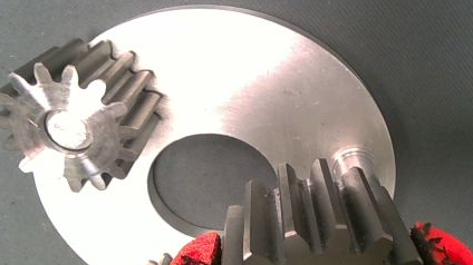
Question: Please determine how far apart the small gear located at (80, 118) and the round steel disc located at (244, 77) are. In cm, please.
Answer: 5.2

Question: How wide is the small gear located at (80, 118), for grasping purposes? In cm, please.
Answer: 4.0

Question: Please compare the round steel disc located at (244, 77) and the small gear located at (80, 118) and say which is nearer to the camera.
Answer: small gear

